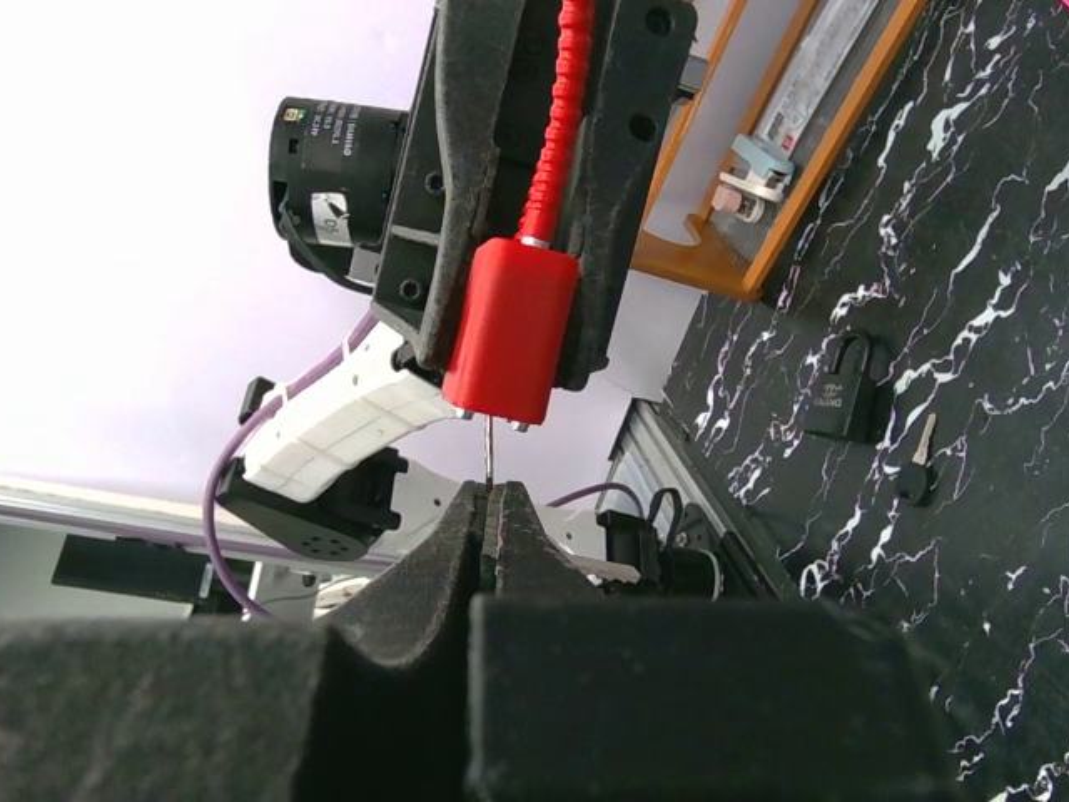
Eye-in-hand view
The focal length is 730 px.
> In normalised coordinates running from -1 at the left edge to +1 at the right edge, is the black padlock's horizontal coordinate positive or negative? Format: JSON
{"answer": "positive"}
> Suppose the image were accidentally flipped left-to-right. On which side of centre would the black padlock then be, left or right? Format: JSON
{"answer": "left"}
